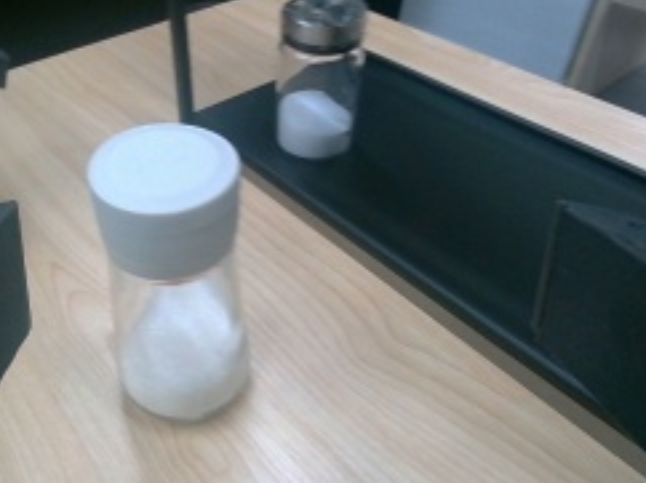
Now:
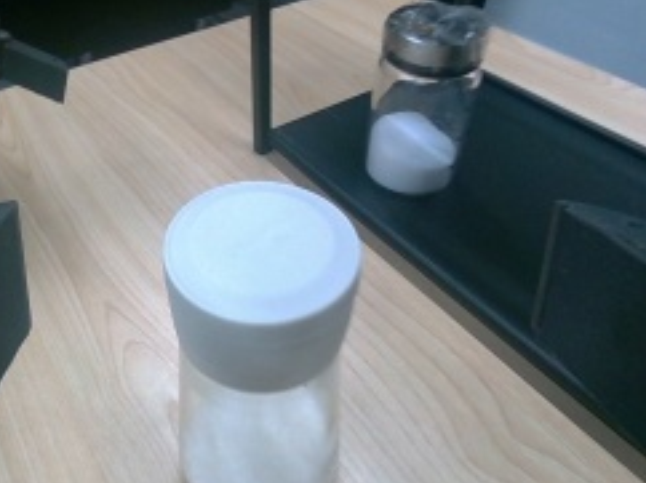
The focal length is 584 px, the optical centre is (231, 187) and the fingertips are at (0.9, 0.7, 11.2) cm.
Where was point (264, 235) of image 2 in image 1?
[165, 156]
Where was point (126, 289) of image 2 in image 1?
[69, 250]
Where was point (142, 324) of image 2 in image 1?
[84, 277]
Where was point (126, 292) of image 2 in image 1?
[69, 252]
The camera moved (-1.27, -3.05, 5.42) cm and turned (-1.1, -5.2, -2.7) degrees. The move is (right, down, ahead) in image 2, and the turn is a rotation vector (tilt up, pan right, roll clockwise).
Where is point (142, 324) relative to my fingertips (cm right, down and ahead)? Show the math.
Same point in image 1: (84, 277)
Lens distortion: small
Without the rotation = (84, 277) rotated by (1.1, 5.2, 2.7) degrees = (136, 258)
Parallax in y = 258 - 324 = -66 px
Pixels from centre = 258 - 187 = 71 px
Depth = (focal length * move down - pixels from centre * move ahead) / parallax = (584 * (-3.05) - 71 * 5.42) / (-66) = (-1781.2 - 384.82) / (-66) = -2166.02 / (-66) = 32.8 cm
Right of the camera = (x - centre x) * depth / focal length = (142 - 231) * 32.8 / 584 = -5.0 cm
Down from the camera = (y - centre y) * depth / focal length = (324 - 187) * 32.8 / 584 = 7.7 cm
From the fingertips = (right, down, depth) - fingertips = (-5.0, 7.7, 32.8) - (0.9, 0.7, 11.2) = (-5.9, 7.0, 21.6) cm
Would the fingertips close on that exact spot? no
